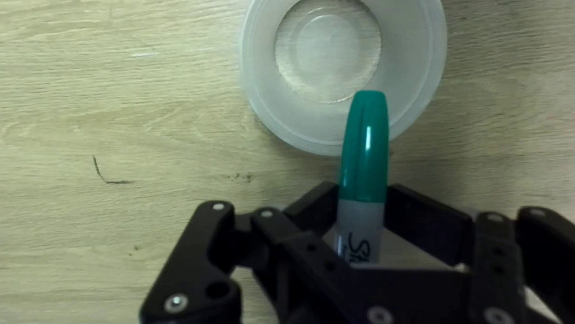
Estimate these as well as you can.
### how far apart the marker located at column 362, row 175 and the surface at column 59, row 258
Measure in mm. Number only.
313

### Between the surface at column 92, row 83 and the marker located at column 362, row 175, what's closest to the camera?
marker located at column 362, row 175

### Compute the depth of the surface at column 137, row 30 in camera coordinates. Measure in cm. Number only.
24.7

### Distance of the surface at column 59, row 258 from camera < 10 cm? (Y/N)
N

